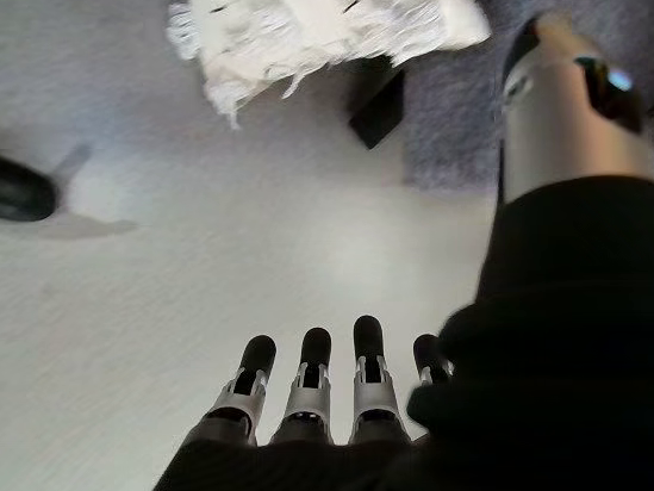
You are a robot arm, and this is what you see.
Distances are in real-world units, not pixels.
The spot at pixel (353, 7) from the spot at pixel (341, 335), distance? 503mm.
The spot at pixel (477, 11) from the spot at pixel (411, 200), distance? 411mm.
The spot at pixel (11, 213) from the spot at pixel (378, 147), distance? 513mm.
Next: the spot at pixel (411, 200) or the spot at pixel (353, 7), which is closer to the camera? The spot at pixel (353, 7).
How far back from the lens is the spot at pixel (473, 254)? 862mm.
